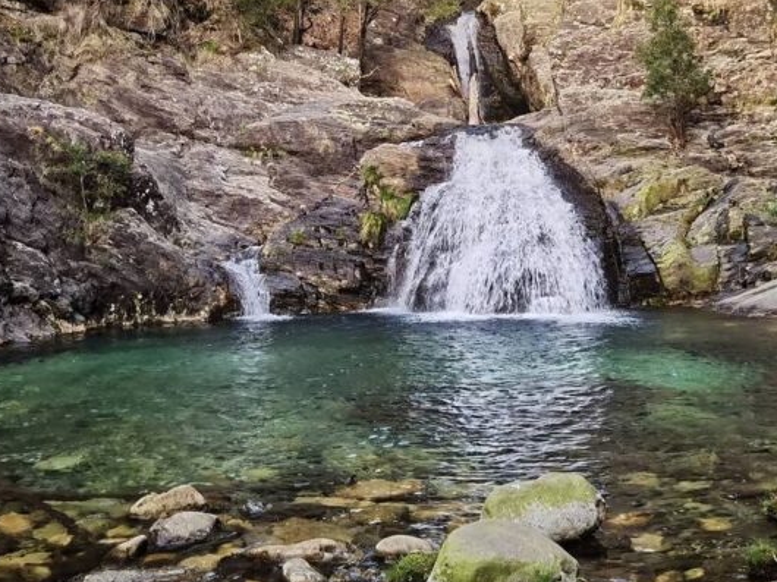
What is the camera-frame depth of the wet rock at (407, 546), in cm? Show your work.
Opposite edges: (374, 552), (431, 542)
Real size parallel to the image plane ≈ 36.2 cm
Size in the image = √((431 − 374)² + (552 − 542)²) = 58 px
Focal length ≈ 740 px
Depth = focal length × real size / size in the image = 740 × 36.2 / 58 = 461.9 cm
